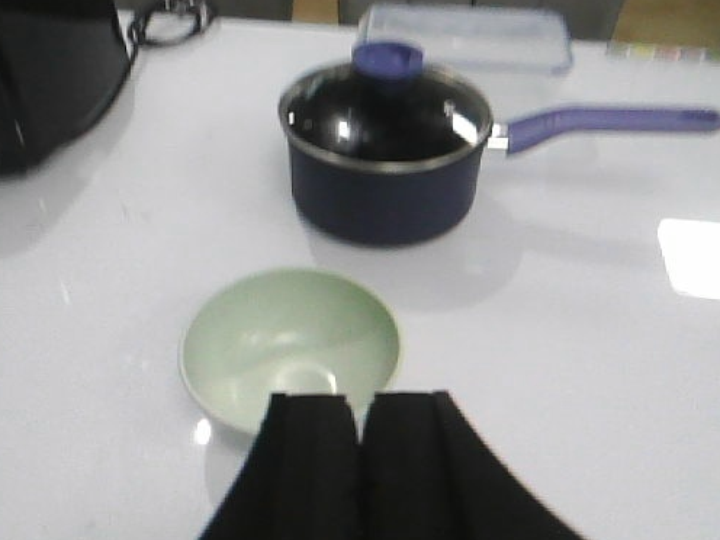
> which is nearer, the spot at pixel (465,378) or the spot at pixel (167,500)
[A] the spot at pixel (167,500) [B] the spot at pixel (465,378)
A
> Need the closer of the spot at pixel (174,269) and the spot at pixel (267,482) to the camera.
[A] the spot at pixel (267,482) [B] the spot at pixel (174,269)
A
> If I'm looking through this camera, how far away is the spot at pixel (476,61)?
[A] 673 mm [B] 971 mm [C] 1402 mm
A
